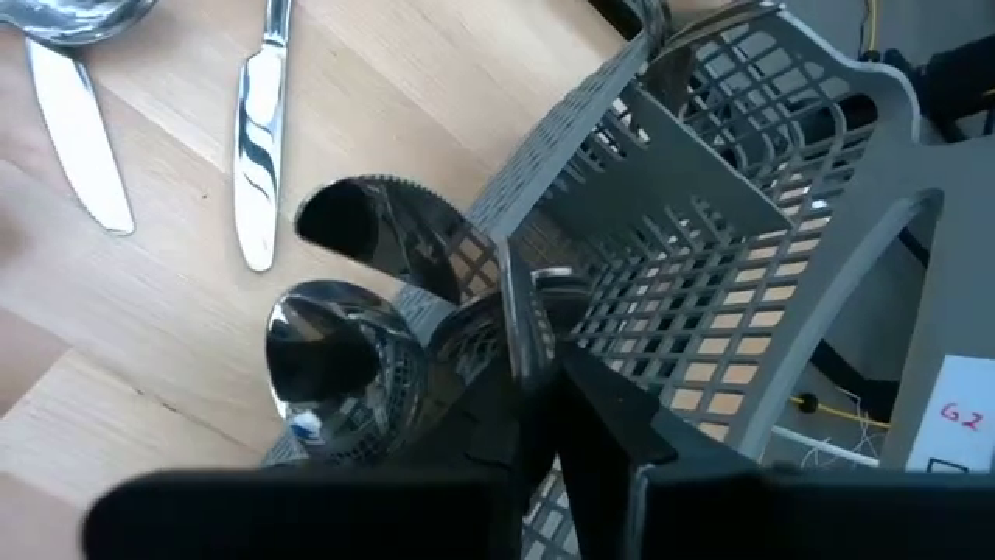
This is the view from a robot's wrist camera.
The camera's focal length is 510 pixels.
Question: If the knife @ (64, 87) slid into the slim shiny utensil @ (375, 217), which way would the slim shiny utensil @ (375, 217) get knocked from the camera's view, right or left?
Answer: right

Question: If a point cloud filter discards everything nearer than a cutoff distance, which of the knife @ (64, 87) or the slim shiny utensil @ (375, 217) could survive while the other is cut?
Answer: the knife

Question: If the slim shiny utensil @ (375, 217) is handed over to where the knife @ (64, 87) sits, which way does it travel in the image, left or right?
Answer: left

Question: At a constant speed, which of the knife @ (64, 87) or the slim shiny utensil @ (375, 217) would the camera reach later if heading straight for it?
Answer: the knife

